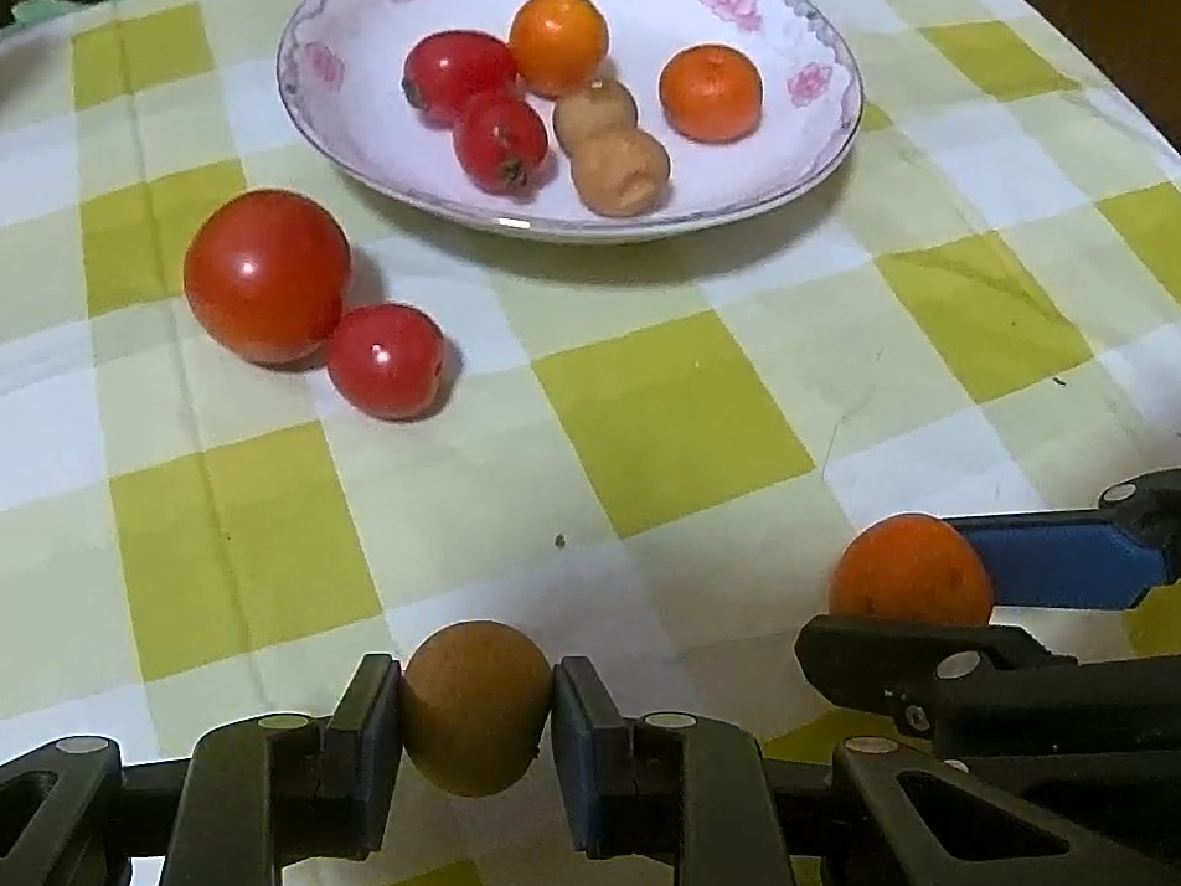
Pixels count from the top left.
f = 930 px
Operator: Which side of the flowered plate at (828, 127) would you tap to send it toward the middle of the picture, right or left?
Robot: right
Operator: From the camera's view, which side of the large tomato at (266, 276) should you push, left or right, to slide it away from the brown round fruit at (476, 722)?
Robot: right
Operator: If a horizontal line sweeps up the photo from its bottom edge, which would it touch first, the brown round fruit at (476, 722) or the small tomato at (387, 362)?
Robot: the brown round fruit
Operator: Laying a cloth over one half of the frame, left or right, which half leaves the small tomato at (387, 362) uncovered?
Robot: right
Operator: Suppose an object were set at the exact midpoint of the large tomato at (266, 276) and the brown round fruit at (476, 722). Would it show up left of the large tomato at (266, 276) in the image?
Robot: no
